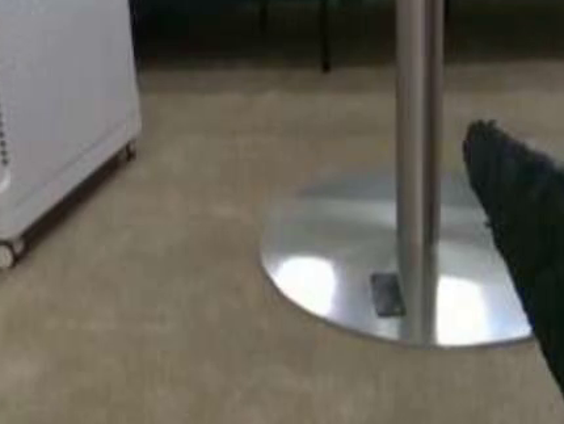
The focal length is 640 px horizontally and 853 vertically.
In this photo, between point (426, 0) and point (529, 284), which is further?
point (426, 0)

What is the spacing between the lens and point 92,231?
50.68 inches

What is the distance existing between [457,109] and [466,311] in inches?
32.62

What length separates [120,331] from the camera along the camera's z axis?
1004 mm

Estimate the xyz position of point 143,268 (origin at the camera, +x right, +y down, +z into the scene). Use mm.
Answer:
(-258, 78, 1162)

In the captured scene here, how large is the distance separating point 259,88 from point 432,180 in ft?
3.400

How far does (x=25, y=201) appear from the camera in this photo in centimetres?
118.3

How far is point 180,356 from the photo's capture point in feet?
3.128

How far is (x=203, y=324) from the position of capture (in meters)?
1.021

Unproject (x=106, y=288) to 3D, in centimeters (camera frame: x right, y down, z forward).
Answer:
(-31.5, 10.3, 111.4)

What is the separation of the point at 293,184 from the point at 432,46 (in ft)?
1.513

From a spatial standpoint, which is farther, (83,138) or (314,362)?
(83,138)

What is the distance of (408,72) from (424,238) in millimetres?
212

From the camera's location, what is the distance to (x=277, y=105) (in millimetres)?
1898

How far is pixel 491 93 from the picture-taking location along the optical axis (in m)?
1.827

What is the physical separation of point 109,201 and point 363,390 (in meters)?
0.739

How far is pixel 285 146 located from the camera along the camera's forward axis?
5.375ft

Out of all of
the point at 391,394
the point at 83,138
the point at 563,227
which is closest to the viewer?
the point at 563,227

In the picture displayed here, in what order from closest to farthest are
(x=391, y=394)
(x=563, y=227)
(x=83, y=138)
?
1. (x=563, y=227)
2. (x=391, y=394)
3. (x=83, y=138)

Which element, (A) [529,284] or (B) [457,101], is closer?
(A) [529,284]

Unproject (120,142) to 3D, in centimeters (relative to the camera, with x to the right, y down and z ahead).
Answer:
(-40.0, -12.9, 152.2)

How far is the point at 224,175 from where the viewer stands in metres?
1.498

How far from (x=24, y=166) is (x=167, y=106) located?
835 millimetres
